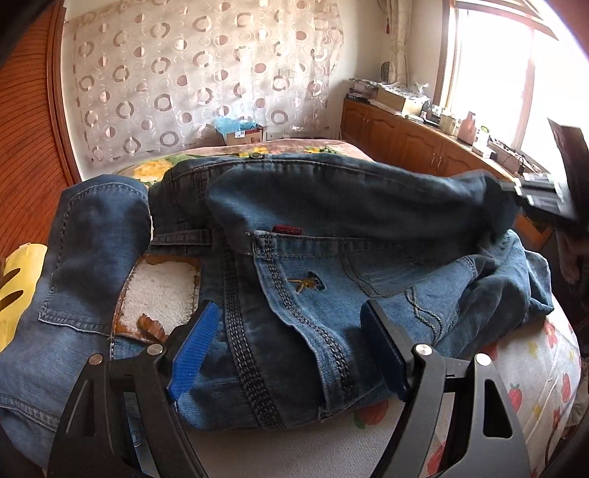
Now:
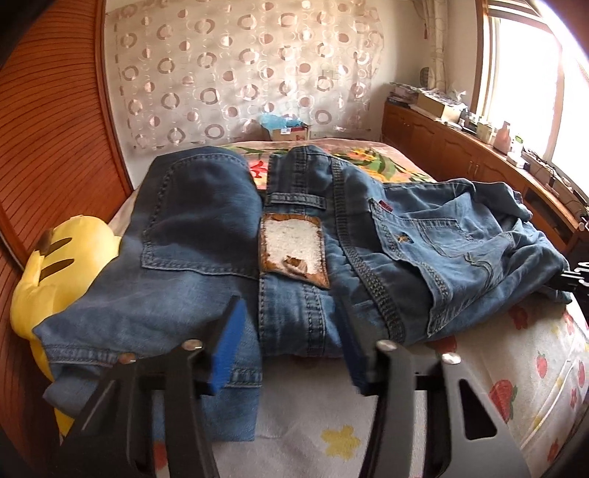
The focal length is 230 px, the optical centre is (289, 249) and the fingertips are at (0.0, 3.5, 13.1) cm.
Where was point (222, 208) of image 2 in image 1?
[96, 253]
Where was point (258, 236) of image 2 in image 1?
[122, 288]
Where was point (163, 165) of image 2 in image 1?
[64, 201]
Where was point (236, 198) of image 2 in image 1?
[110, 240]
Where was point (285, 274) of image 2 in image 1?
[135, 338]
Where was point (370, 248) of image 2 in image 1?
[257, 298]
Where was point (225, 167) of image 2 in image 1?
[109, 201]
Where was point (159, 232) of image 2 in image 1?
[58, 277]
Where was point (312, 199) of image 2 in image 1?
[192, 236]
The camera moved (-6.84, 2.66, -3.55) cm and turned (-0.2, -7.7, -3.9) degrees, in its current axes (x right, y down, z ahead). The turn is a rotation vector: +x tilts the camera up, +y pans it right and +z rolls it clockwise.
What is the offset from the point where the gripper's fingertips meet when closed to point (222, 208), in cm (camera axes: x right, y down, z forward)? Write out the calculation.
Match in image 1: (96, 253)
Lens distortion: too large to triangulate
Depth ≈ 17.8 cm
Right of the camera ≈ -5.4 cm
Down from the camera ≈ -3.3 cm
Offset = (right, down, depth) − fingertips = (-5.4, -3.3, 17.8) − (0.0, 3.5, 13.1) = (-5.4, -6.8, 4.7) cm
Is that point where the fingertips would close? no
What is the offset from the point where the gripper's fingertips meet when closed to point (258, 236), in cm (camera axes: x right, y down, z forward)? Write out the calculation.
Match in image 1: (122, 288)
Lens distortion: too large to triangulate
Depth ≈ 16.9 cm
Right of the camera = (x − centre x) × depth / focal length = (258 − 289) × 16.9 / 230 = -2.3 cm
Down from the camera = (y − centre y) × depth / focal length = (236 − 249) × 16.9 / 230 = -1.0 cm
Offset = (right, down, depth) − fingertips = (-2.3, -1.0, 16.9) − (0.0, 3.5, 13.1) = (-2.3, -4.5, 3.8) cm
Is that point where the fingertips would close? no
